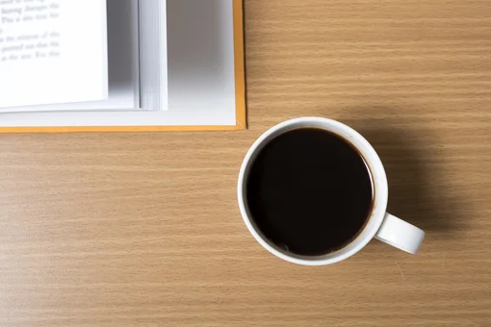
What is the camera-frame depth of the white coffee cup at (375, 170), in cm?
41.0
